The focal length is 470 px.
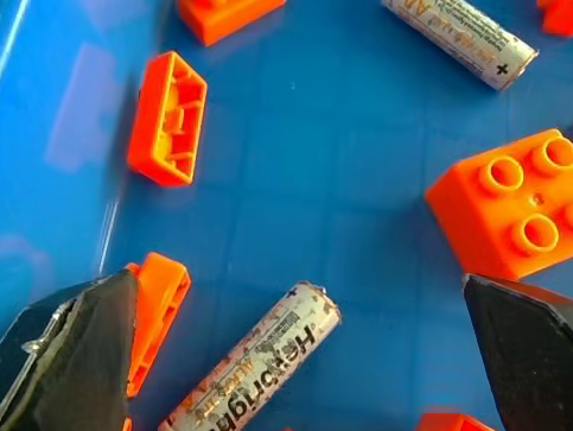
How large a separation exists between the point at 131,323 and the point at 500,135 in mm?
116

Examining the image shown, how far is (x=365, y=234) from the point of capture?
126mm

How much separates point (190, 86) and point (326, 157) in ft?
0.14

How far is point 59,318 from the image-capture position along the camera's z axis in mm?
66

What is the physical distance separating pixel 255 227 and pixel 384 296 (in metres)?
0.04

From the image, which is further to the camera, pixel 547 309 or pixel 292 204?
pixel 292 204

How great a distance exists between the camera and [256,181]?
0.417 feet

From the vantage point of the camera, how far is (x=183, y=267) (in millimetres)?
106

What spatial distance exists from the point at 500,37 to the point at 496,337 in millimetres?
90

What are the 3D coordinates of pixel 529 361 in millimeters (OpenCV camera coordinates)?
(39, 24, 78)

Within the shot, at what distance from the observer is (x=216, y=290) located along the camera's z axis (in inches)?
4.54

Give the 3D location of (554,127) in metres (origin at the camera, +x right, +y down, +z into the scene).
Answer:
(0.079, -0.026, 0.146)

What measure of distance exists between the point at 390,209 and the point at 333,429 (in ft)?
0.19

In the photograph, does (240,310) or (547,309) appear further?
(240,310)

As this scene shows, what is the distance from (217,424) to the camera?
0.312 ft

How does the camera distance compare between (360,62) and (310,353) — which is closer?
(310,353)

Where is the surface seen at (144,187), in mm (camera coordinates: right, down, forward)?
(-38, -7, 121)

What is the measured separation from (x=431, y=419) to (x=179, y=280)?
6.5 cm

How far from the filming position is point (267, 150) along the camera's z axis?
0.13 m

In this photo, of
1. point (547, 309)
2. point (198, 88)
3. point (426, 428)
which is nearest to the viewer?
point (547, 309)

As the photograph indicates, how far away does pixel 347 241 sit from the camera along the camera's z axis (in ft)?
0.41

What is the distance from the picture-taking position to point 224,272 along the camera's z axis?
117 mm

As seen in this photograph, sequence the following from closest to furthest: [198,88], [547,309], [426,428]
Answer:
[547,309] → [426,428] → [198,88]
